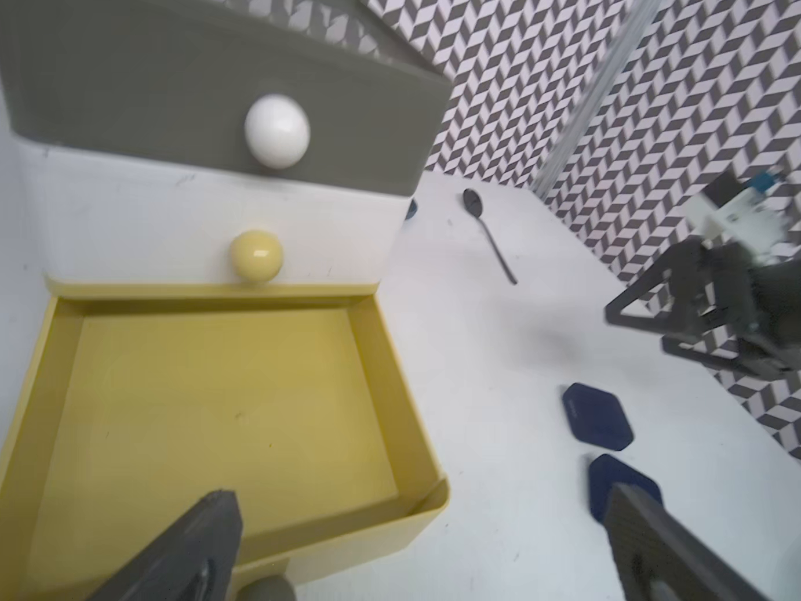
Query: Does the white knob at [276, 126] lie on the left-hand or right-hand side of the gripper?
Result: left
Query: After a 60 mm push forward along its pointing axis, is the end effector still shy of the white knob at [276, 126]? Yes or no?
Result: yes
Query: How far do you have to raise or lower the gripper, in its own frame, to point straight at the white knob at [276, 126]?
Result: 65 mm up
